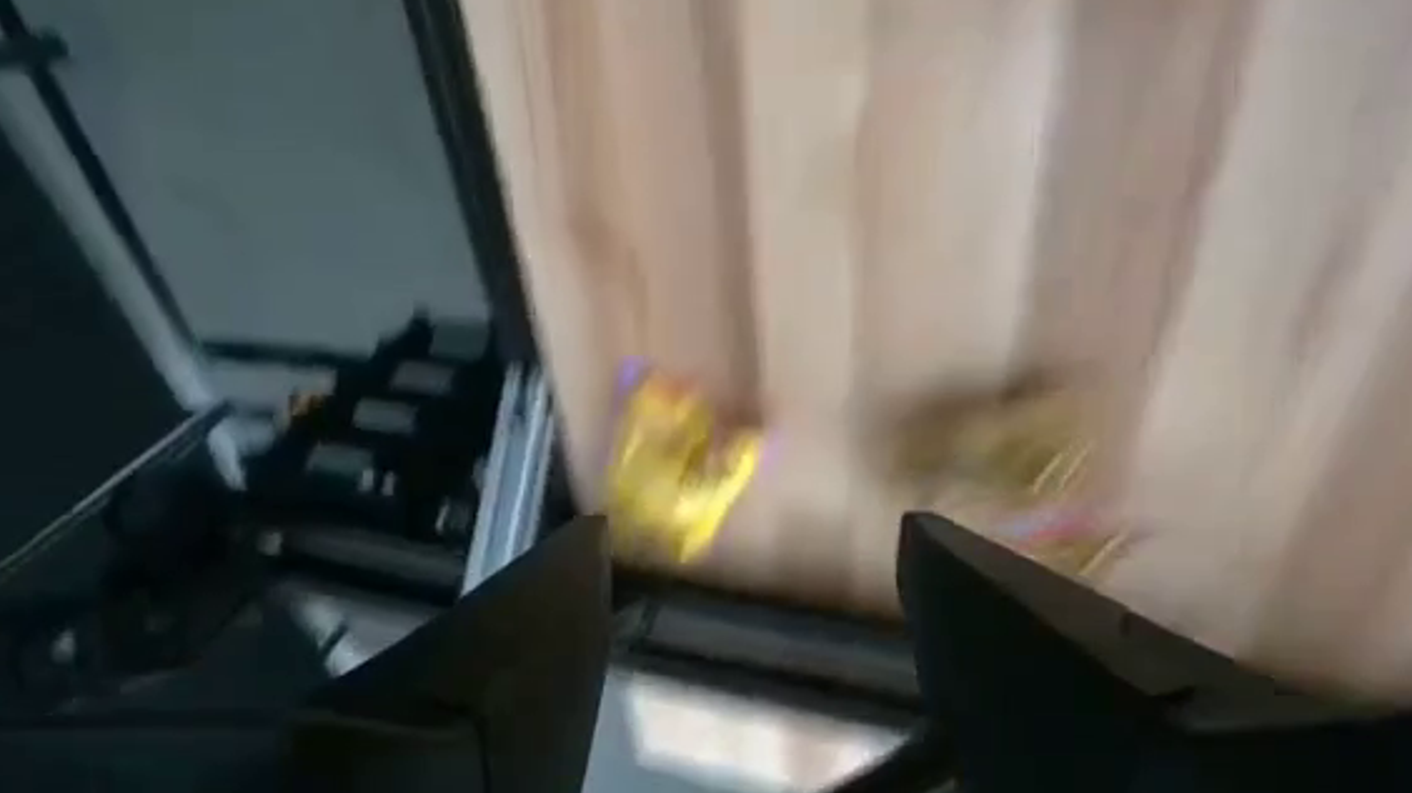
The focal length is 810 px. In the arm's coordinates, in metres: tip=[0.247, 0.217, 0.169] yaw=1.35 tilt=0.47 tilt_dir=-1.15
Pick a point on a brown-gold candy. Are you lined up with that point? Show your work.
Brown-gold candy: at (1002, 456)
Spot straight below the gripper: (946, 152)
Gap right in the image ≈ 0.039 m
Gap up in the image ≈ -0.107 m
Image right, in the arm's axes = (cos(yaw), sin(yaw)) = (cos(1.35), sin(1.35)) = (0.219, 0.976)
Image up, in the arm's axes = (-sin(yaw), cos(yaw)) = (-0.976, 0.219)
Move = gap right × image right + gap up × image up = 0.039 × (0.219, 0.976) + (-0.107) × (-0.976, 0.219) = (0.113, 0.015) m
Target = tip + move = (0.247, 0.217) + (0.113, 0.015) = (0.360, 0.232) m
Distance to move = √(0.113² + 0.015²) = 0.114 m
Lined up (within 0.02 m)? 0.114 ≥ 0.02, so no
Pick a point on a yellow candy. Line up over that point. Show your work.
Yellow candy: at (679, 464)
Spot straight below the gripper: (946, 152)
Gap right in the image ≈ -0.082 m
Gap up in the image ≈ -0.140 m
Image right, in the arm's axes = (cos(yaw), sin(yaw)) = (cos(1.35), sin(1.35)) = (0.219, 0.976)
Image up, in the arm's axes = (-sin(yaw), cos(yaw)) = (-0.976, 0.219)
Move = gap right × image right + gap up × image up = -0.082 × (0.219, 0.976) + (-0.140) × (-0.976, 0.219) = (0.119, -0.111) m
Target = tip + move = (0.247, 0.217) + (0.119, -0.111) = (0.366, 0.106) m
Distance to move = √(0.119² + (-0.111)²) = 0.163 m
Already lined up (within 0.02 m)? 0.163 ≥ 0.02, so no
